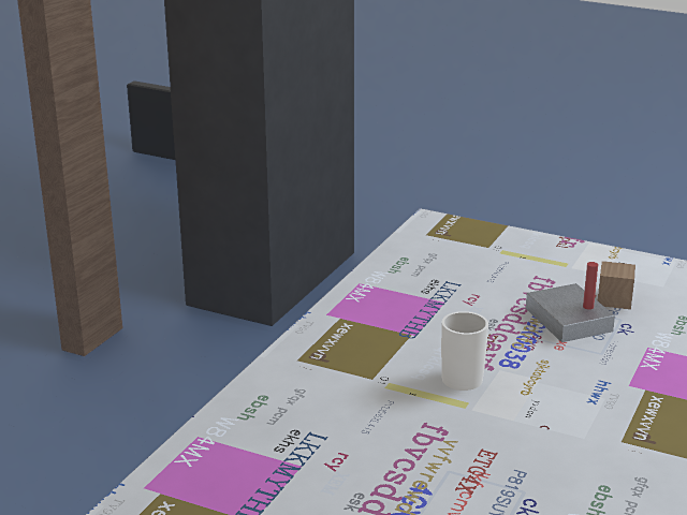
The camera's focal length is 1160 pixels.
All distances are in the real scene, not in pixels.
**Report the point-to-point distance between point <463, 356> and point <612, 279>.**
23.9 centimetres

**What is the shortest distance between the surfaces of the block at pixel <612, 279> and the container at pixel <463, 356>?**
19.4 centimetres

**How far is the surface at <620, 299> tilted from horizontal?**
90°

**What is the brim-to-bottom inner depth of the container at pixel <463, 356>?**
6.0 centimetres

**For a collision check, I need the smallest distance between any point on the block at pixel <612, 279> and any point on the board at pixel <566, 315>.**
1.4 centimetres

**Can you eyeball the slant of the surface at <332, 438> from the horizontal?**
0°

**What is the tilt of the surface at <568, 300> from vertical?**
90°

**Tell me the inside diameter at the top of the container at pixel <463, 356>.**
3.9 centimetres

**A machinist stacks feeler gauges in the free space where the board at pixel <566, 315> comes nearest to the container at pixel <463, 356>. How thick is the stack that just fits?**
10.7 centimetres

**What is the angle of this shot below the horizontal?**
26°

